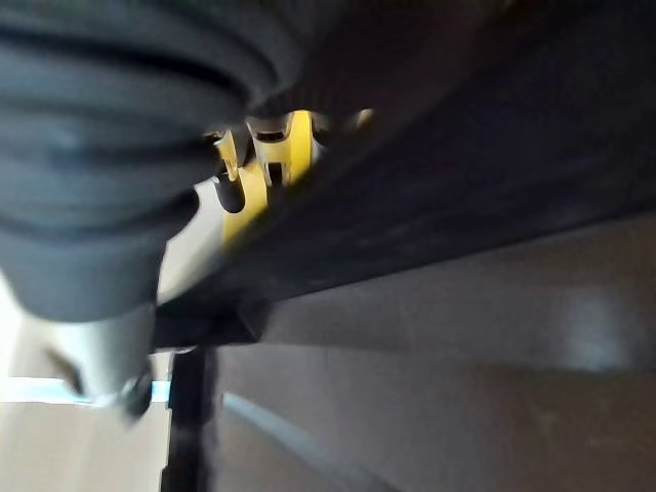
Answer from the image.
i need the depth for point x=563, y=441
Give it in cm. 7.9 cm
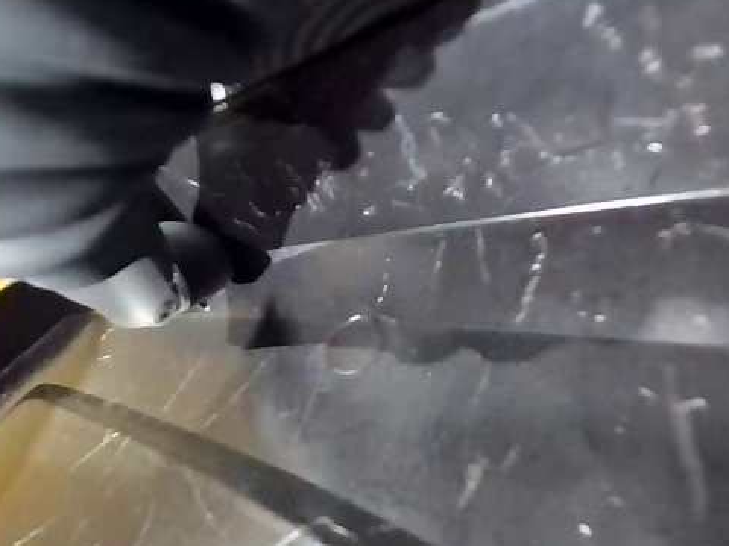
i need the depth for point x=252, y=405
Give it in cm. 10.3 cm
